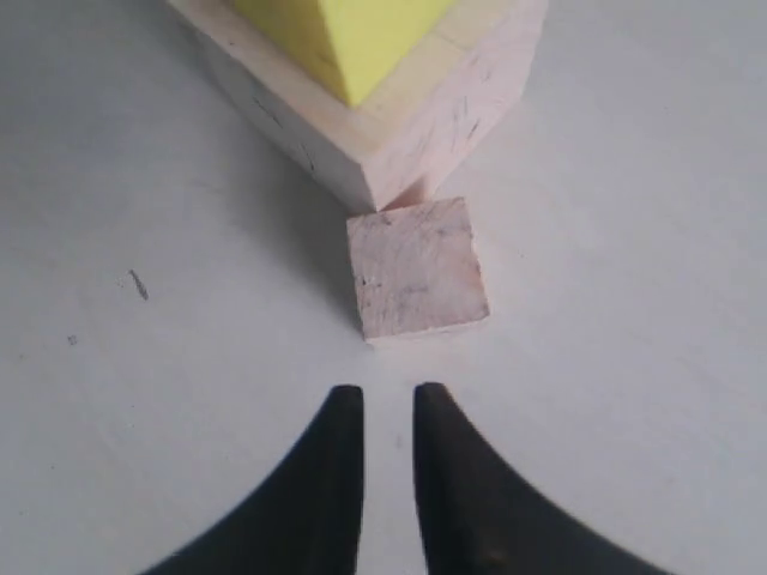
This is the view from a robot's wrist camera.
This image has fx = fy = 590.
(1) Which side of the fingers is the yellow cube at (348, 42) on, and how far over? Answer in a sentence.
Solution: The left/right gap between the gripper fingers and the yellow cube at (348, 42) measures 0.8 cm left.
(2) Could you work out how far sideways the hand needs to shift to line up with the bigger light-brown cube at (416, 270)? Answer in a sentence.
Solution: The arm's lateral step to align the jaws with the bigger light-brown cube at (416, 270) is 1.0 cm right.
(3) What forward distance along the approach axis separates the fingertips from the yellow cube at (348, 42)? Answer in a sentence.
Solution: To be level with the yellow cube at (348, 42), the gripper must still advance 3.2 cm.
